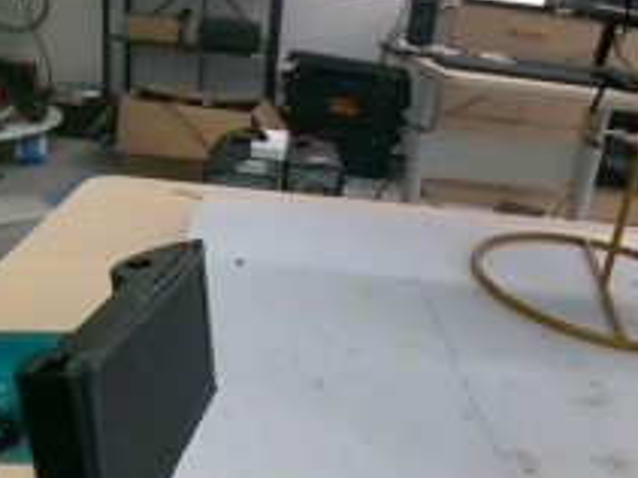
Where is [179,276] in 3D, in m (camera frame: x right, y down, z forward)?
(-0.019, 0.005, 0.092)

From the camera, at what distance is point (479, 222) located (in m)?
0.495

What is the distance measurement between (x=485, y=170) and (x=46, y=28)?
227.5cm

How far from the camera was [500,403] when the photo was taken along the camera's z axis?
268 millimetres

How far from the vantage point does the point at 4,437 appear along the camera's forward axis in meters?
0.077

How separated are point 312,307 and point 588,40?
2.379m

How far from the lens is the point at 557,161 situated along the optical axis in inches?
80.01

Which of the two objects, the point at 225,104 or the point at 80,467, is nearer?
the point at 80,467

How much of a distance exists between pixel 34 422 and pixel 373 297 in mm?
288

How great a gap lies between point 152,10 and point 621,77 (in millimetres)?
2263

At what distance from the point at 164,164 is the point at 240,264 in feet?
7.767

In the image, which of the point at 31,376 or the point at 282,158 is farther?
the point at 282,158

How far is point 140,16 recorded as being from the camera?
3.175 m

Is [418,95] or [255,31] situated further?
[255,31]

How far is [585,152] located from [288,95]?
1313mm

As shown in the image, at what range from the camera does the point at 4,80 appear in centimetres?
301.5

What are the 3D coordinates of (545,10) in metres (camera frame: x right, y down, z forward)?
(0.642, -0.646, 1.802)

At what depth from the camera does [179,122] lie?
2571 millimetres

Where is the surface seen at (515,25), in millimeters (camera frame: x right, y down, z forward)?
(721, -780, 2344)

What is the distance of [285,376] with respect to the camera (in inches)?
10.70

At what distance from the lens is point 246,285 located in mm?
348

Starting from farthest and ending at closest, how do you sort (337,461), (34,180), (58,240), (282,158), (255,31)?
(255,31)
(34,180)
(282,158)
(58,240)
(337,461)

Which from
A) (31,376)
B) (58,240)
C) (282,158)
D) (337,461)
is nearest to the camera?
(31,376)
